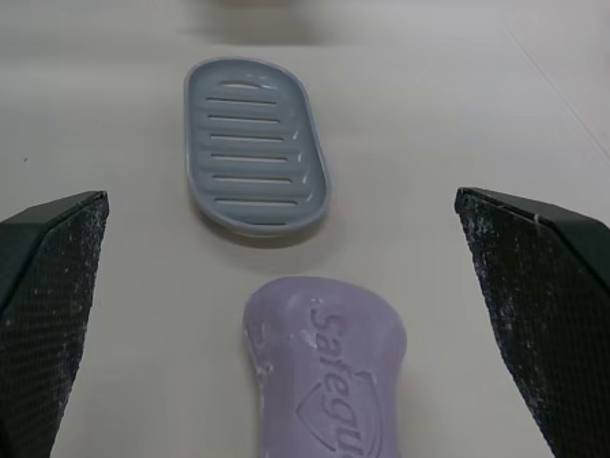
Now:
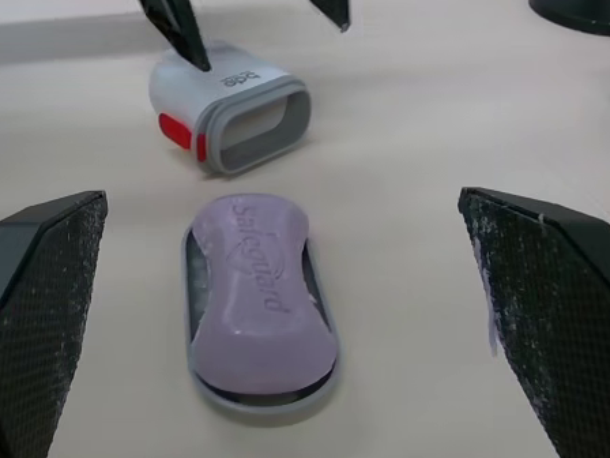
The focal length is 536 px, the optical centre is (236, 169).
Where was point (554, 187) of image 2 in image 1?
[550, 102]
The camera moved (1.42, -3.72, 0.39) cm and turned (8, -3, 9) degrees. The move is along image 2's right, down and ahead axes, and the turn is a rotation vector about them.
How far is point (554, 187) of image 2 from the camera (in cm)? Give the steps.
Match in image 1: (550, 102)
Lens distortion: small
Corrected for the turn = (550, 102) rotated by (-8, 3, -9) degrees = (575, 125)
Parallax in y = 125 − 187 = -62 px
Pixels from centre = 125 − 169 = -44 px
Depth = (focal length × move down − pixels from centre × move ahead) / parallax = (536 × (-3.72) − (-44) × 0.39) / (-62) = (-1993.92 − (-17.16)) / (-62) = -1976.76 / (-62) = 31.9 cm
